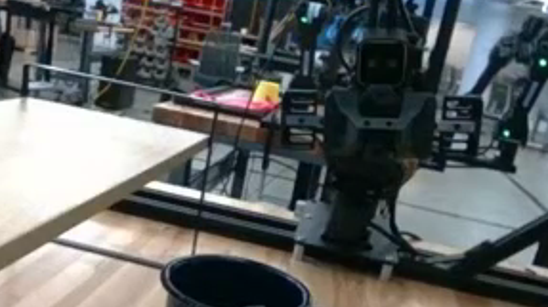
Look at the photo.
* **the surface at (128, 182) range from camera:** 398 mm.
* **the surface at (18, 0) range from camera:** 3898 mm.
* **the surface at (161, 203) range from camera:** 818 mm.
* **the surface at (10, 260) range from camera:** 260 mm.
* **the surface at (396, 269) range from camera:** 755 mm.
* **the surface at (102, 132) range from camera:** 524 mm.
